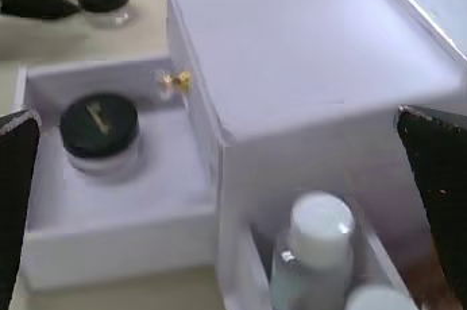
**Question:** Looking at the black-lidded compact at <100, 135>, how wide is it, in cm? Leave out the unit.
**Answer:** 5.0

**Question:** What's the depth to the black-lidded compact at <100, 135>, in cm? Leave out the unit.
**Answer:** 34.1

